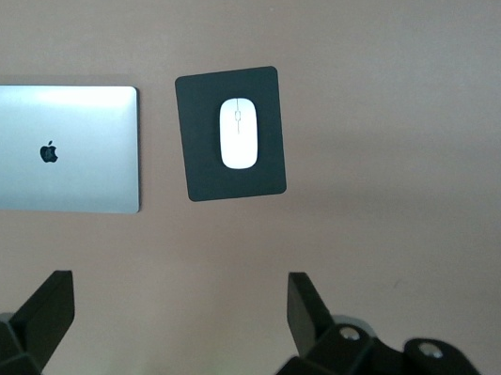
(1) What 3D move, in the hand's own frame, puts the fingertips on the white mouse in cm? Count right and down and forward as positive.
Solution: [6.6, -9.1, 41.6]
